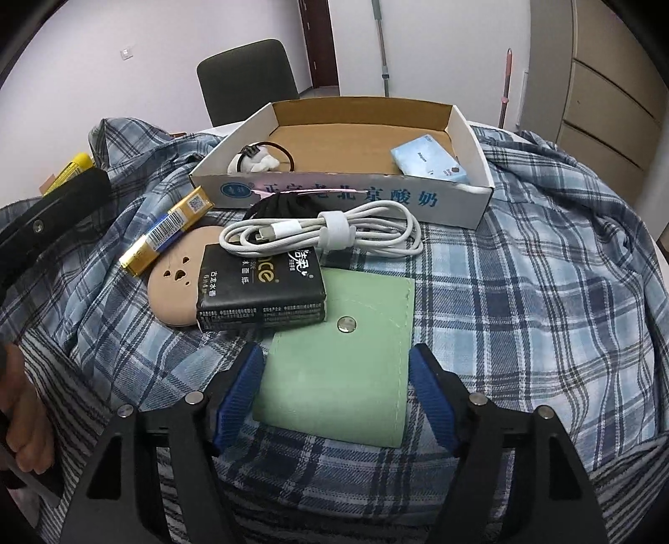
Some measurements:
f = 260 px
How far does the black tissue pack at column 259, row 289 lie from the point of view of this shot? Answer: 11.8 centimetres
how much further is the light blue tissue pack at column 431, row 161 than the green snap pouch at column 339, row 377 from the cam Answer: 6.1 centimetres
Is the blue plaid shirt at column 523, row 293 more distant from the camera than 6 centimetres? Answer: yes
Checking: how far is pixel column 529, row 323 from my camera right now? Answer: 12.0 centimetres
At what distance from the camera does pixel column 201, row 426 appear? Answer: 6.3 centimetres
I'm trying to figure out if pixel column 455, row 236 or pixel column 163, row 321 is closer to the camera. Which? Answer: pixel column 163, row 321
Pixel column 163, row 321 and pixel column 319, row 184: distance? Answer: 14.1 centimetres
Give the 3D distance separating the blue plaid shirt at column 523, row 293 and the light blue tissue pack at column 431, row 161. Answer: 11.8 centimetres
